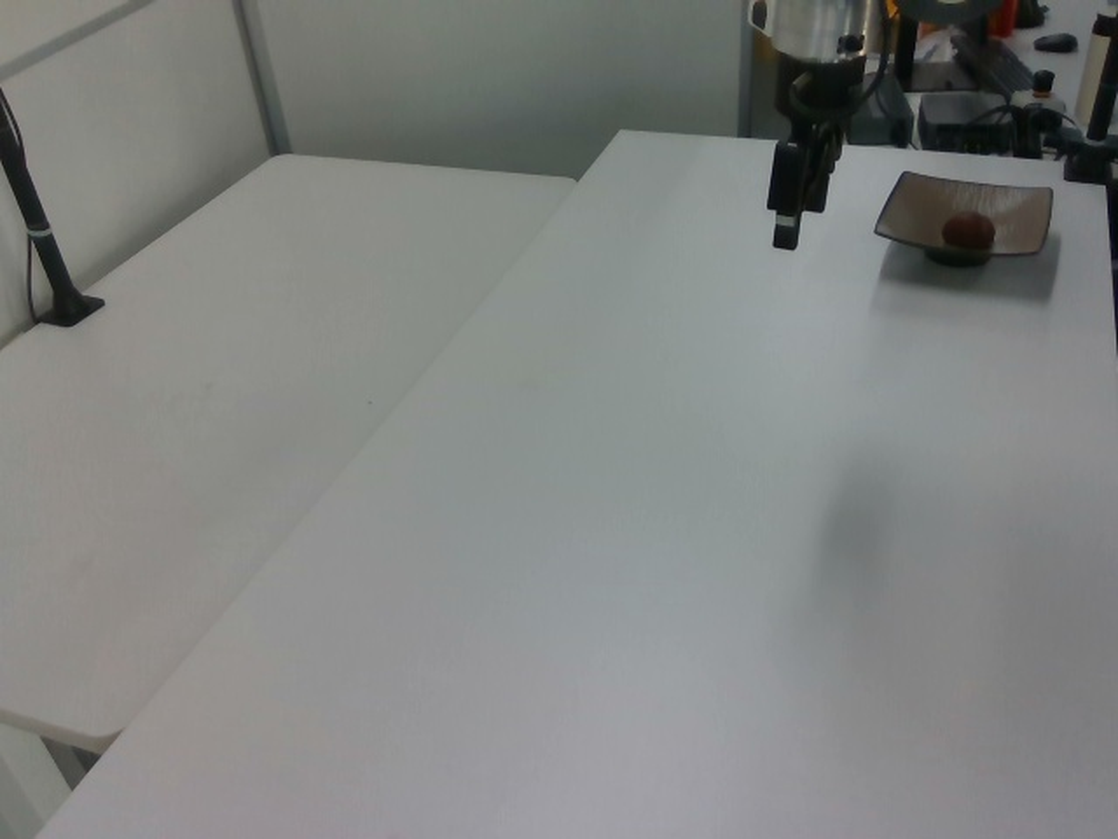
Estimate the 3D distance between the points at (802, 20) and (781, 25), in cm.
2.5
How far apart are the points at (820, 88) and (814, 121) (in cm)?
2.9
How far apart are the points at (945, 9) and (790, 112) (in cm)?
18.2
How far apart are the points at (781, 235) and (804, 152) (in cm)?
8.5
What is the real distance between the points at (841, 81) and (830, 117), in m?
0.032
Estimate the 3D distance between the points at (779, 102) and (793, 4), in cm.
8.7
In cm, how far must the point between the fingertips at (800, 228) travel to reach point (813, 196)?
4.6
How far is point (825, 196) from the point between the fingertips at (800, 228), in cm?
4.8
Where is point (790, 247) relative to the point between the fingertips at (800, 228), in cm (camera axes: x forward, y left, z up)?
-3.9, 1.8, -2.5
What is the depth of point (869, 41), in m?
0.890
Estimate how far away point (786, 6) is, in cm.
88.6
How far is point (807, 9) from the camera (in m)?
0.872
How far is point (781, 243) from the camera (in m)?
0.980
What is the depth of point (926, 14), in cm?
78.3
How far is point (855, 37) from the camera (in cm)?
88.0
